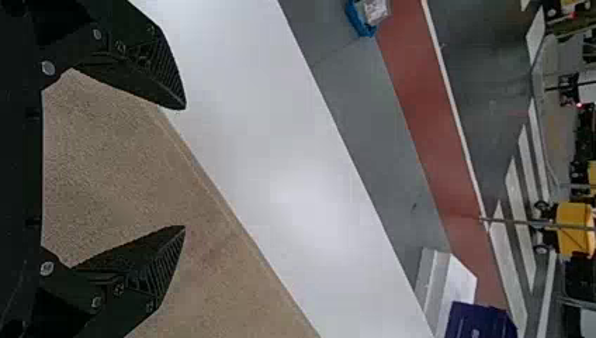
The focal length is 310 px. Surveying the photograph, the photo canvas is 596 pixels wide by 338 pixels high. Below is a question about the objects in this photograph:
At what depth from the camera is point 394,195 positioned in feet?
6.66

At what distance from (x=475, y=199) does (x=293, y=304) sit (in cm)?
332.8

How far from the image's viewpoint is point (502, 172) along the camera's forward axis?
12.473 ft

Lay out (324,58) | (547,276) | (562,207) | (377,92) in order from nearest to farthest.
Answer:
(324,58) → (377,92) → (562,207) → (547,276)

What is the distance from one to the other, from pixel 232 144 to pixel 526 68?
20.469 ft

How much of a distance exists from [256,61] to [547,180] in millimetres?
7265

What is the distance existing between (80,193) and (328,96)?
4.865ft

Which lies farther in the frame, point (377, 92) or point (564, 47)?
point (564, 47)

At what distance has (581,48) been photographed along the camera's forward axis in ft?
21.61

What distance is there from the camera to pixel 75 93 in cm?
21.4

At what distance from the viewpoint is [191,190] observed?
27.0 cm

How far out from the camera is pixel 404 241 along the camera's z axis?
83.09 inches

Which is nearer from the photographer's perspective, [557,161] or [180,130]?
[180,130]

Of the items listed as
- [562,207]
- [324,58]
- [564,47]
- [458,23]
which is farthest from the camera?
[564,47]

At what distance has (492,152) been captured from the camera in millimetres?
3539

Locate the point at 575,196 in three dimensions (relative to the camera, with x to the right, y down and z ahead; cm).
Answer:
(615.3, 63.8, 668.5)

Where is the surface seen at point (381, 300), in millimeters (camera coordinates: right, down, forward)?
(129, 206, 469)

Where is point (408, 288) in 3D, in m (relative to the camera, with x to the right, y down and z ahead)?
(0.191, 0.208, 0.525)

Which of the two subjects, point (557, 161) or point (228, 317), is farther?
point (557, 161)

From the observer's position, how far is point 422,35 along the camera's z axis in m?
2.40

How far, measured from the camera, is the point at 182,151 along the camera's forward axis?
0.867 ft

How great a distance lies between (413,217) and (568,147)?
7.50 meters

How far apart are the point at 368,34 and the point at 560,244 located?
5.00 meters
